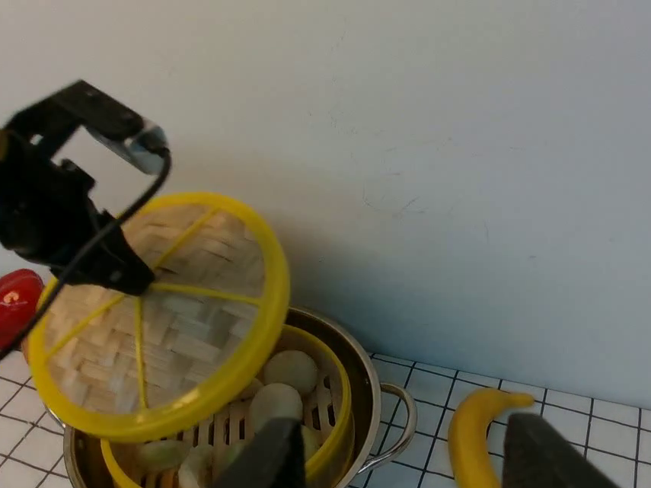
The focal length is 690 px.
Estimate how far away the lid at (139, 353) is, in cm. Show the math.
True span: about 22.2 cm
Endpoints: (72, 425), (264, 222)
Apparent span = sqrt((264 - 72)^2 + (425 - 222)^2) = 279 px
Depth = focal length * true span / apparent span = 690 * 22.2 / 279 = 54.9 cm
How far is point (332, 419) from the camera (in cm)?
63.8
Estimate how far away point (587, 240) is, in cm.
61.1
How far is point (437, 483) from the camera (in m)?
0.654
